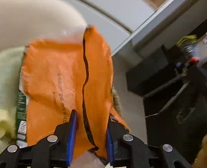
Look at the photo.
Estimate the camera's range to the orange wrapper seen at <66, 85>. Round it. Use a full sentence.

Looking through the camera, the orange wrapper seen at <66, 85> is about 11 centimetres away.

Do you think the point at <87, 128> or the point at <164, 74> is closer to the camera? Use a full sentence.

The point at <87, 128> and the point at <164, 74> differ in depth, and the closer of them is the point at <87, 128>.

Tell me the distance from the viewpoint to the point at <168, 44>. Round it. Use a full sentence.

Along the camera's viewing axis, the point at <168, 44> is 238 centimetres out.

